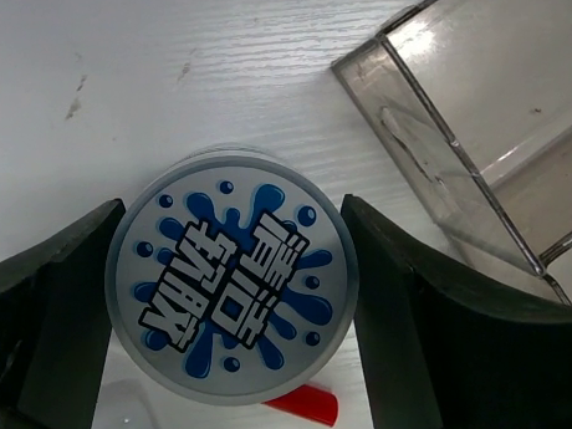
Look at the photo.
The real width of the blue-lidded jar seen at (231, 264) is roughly 6 centimeters.
